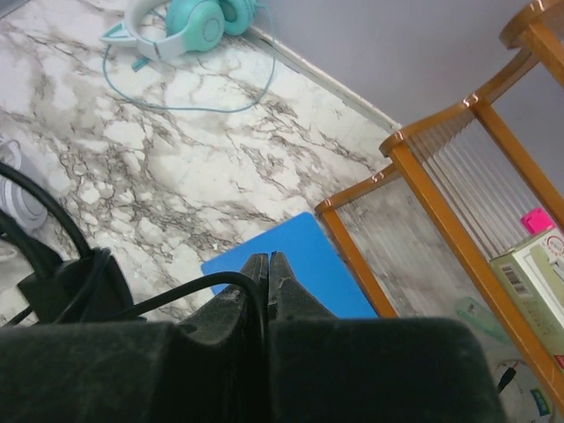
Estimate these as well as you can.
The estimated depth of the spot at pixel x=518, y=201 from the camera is 35.5cm.
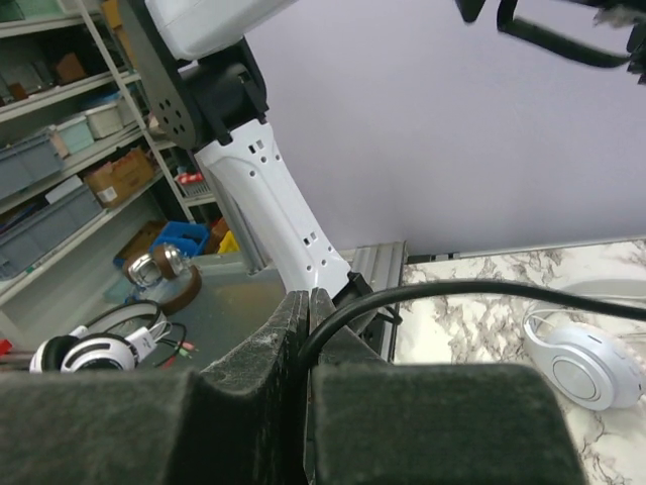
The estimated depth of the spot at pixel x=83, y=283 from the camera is 230.2cm.
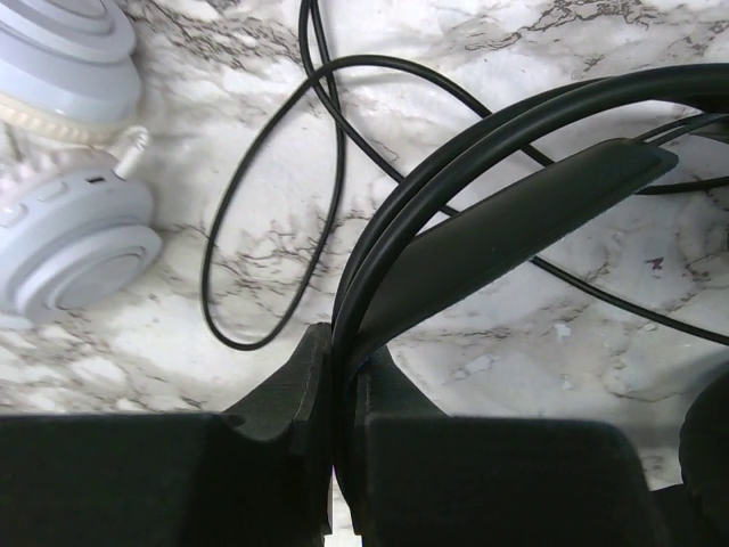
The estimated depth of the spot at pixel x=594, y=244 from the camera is 18.8cm.
